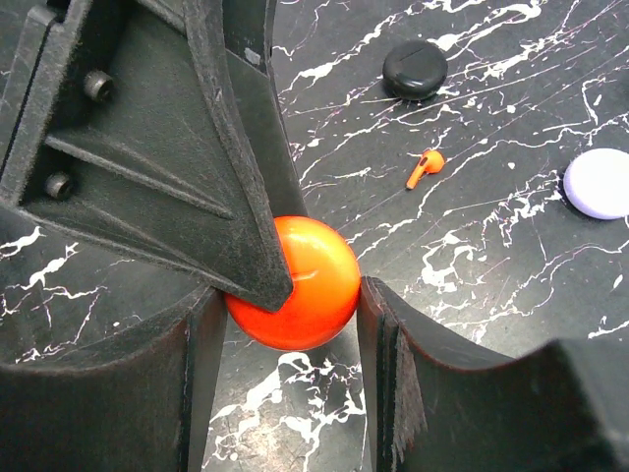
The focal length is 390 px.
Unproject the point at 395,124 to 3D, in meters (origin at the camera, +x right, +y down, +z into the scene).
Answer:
(0.062, -0.089, 0.299)

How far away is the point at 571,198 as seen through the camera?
0.852 feet

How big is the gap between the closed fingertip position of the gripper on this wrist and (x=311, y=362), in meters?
0.119

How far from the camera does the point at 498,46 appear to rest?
314 mm

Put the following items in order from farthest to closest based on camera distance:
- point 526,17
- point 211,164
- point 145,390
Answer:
point 526,17, point 211,164, point 145,390

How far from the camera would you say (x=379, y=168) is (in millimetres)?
289

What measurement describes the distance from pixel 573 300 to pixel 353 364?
148 millimetres

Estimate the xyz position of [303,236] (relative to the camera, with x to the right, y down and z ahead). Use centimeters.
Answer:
(-0.4, -0.1, 12.9)

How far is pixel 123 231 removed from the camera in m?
0.111

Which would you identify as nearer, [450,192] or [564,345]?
[564,345]

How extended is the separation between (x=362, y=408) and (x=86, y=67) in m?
0.224

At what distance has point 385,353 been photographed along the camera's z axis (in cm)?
10.2

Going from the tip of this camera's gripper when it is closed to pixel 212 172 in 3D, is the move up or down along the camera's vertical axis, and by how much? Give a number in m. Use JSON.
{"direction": "up", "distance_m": 0.035}

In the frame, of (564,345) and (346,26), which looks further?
(346,26)

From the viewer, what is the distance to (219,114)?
94 millimetres

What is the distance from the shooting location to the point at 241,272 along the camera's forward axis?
4.71 inches

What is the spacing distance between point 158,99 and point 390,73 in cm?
23.7

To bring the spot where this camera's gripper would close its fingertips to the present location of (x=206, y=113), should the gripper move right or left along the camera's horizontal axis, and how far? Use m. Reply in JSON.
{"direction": "left", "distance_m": 0.020}

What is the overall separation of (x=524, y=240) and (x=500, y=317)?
5.6 cm

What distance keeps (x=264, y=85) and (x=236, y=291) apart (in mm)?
83

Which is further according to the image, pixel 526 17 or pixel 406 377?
pixel 526 17

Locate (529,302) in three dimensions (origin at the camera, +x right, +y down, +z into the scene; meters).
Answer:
(0.139, 0.041, 0.250)

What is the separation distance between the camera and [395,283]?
261mm

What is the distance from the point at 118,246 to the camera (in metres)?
0.108

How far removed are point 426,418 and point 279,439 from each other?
0.637ft

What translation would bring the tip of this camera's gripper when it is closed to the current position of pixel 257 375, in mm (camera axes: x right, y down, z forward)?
(-30, 71, 101)

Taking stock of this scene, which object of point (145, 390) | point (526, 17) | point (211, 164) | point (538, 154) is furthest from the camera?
point (526, 17)
